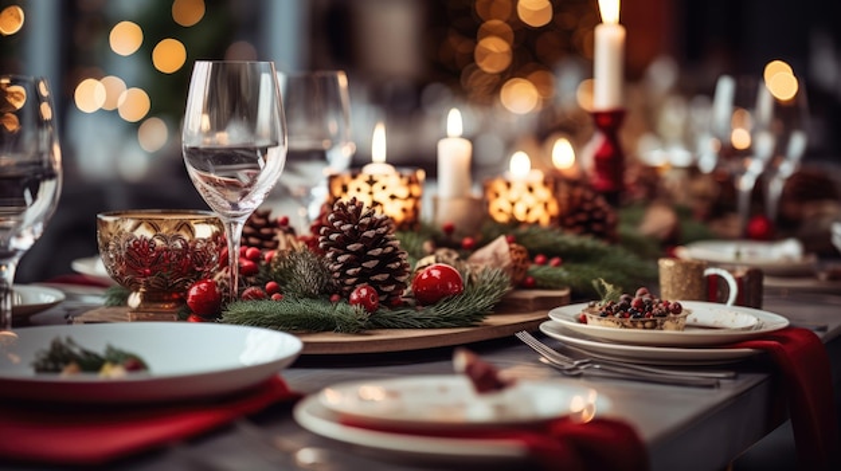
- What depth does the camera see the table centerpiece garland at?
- About 1.75 m.
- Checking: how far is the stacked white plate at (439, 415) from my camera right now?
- About 1.29 m.
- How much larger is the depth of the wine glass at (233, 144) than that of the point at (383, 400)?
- About 0.33 m.
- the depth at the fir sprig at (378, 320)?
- About 1.69 m.
